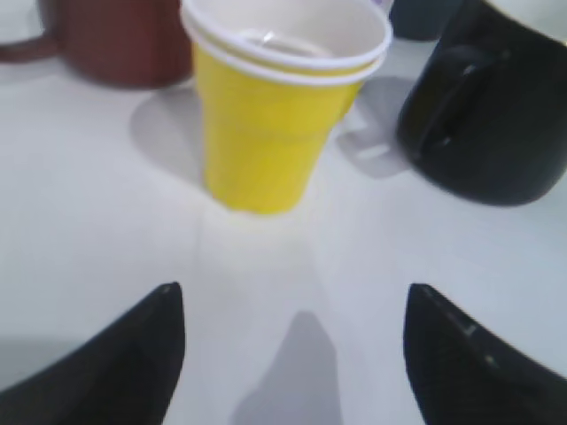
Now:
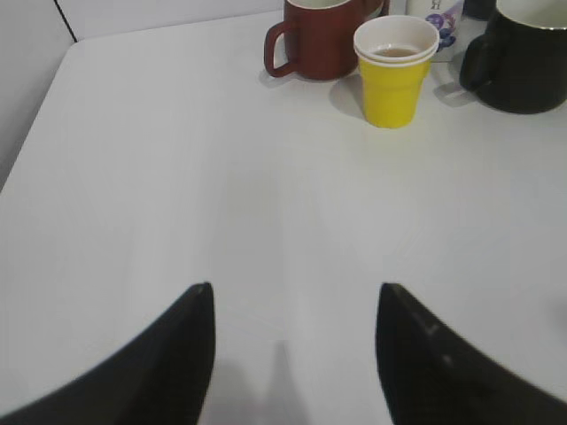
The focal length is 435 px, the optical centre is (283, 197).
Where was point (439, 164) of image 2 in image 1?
[368, 323]
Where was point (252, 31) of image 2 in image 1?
out of view
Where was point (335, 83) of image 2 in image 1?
[146, 99]
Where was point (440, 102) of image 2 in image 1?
[350, 164]
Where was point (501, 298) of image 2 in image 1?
out of view
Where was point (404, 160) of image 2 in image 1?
[290, 309]
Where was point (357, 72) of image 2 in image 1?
[194, 82]
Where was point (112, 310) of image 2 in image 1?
out of view
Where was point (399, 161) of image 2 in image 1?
[278, 312]
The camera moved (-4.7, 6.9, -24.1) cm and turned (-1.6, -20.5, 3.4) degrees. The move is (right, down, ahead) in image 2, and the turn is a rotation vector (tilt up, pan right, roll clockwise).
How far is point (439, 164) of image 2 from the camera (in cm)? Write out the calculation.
Same point in image 1: (368, 323)
Lens distortion: small
Corrected for the turn = (368, 323) rotated by (1.6, 20.5, -3.4) degrees = (557, 317)
Parallax in y = 317 - 164 = 153 px
Pixels from centre = 317 - 197 = 120 px
Depth = (focal length * move down - pixels from centre * move ahead) / parallax = (435 * 6.9 - 120 * (-24.1)) / 153 = (3001.5 - (-2892)) / 153 = 5893.5 / 153 = 38.5 cm
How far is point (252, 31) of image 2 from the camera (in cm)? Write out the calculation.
Same point in image 1: out of view, so can't triangulate
Depth by eye ≈ 58.0 cm
